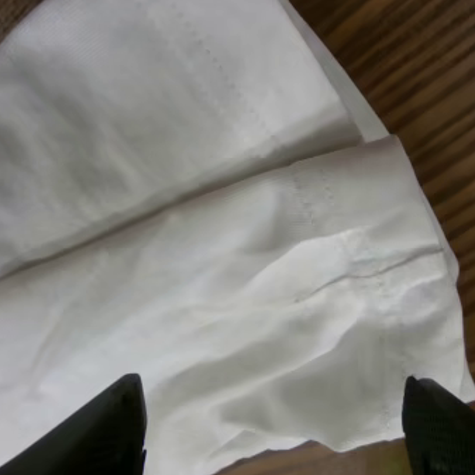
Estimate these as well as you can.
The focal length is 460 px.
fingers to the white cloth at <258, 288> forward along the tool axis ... 2.2 in
